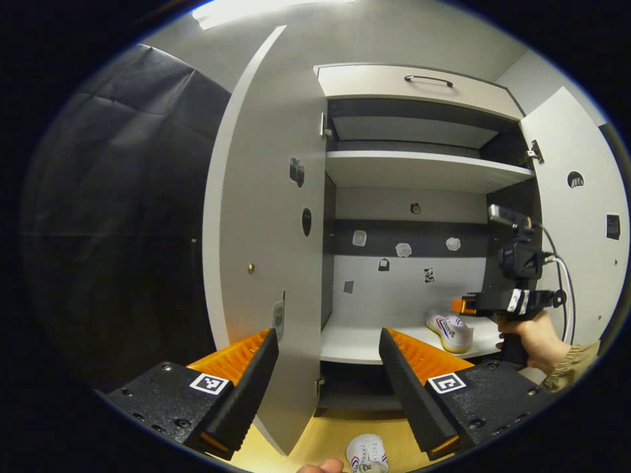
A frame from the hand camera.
Question: How far away from the viewer does point column 150, row 192 sit in centimeters? Roughly is fine.
Answer: 44

Question: How far away from the viewer does point column 357, row 284 sit in centimeters? Roughly is fine.
Answer: 57

Question: How far away from the viewer does point column 455, row 275 sit in centimeters? Roughly is fine.
Answer: 50

Question: How far away from the viewer does point column 365, row 97 sit in centimeters? Roughly is fine.
Answer: 34

Question: How far away from the viewer does point column 221, row 332 sit in centimeters? Roughly is fine.
Answer: 12

